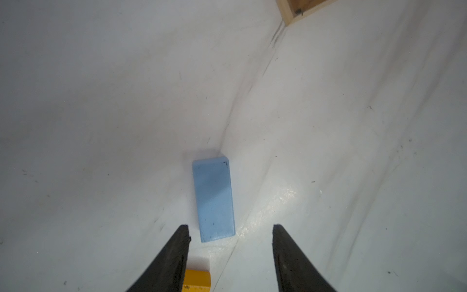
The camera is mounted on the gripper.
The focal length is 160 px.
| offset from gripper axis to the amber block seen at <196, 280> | 29 millimetres to the left, 70 millimetres down |
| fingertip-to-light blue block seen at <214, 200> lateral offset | 14 millimetres to the left |
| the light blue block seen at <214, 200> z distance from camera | 128 millimetres |
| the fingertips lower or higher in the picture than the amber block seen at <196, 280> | higher |
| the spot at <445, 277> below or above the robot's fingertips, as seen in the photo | below |
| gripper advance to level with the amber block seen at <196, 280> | 11 millimetres |
